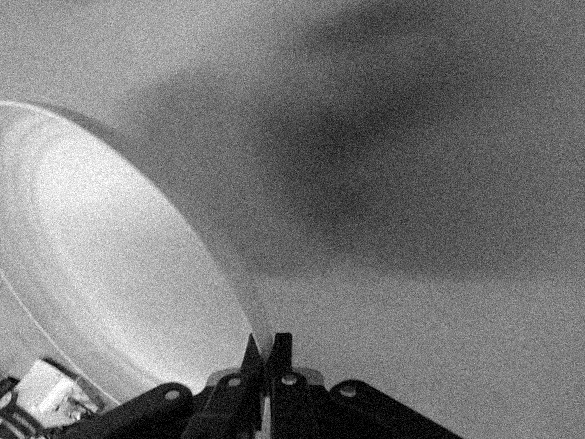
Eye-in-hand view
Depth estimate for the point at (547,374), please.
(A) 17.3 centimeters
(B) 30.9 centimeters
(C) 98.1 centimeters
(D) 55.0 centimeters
B

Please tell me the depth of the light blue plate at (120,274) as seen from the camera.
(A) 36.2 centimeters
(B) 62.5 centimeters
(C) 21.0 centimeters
C

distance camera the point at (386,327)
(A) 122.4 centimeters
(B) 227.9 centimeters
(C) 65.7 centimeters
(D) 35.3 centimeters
D

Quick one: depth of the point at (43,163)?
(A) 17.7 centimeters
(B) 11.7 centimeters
A

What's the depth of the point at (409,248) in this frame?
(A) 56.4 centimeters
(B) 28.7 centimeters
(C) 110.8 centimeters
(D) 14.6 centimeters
B

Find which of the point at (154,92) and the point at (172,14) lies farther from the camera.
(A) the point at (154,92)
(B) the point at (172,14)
A

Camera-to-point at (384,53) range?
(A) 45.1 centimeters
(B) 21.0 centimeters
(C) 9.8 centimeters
B

